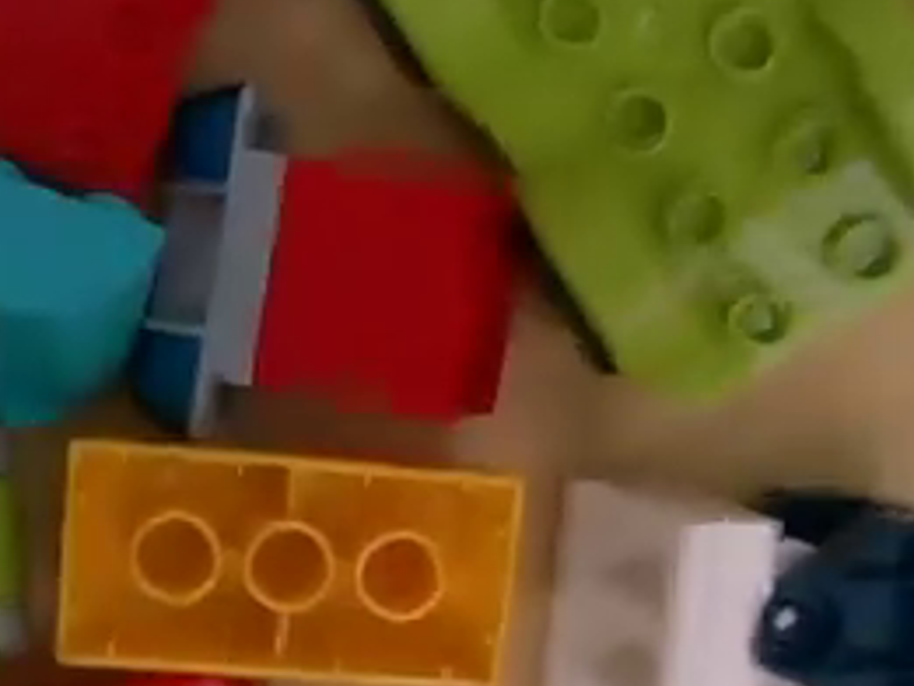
Prompt: If the robot kept only the left half of the image, would the yellow-orange block seen at <285, 561> still be visible?
Response: Yes

Prompt: On a centred gripper, which side is a bumper pad against the yellow-orange block seen at <285, 561> least needed, left or right?
Response: Right

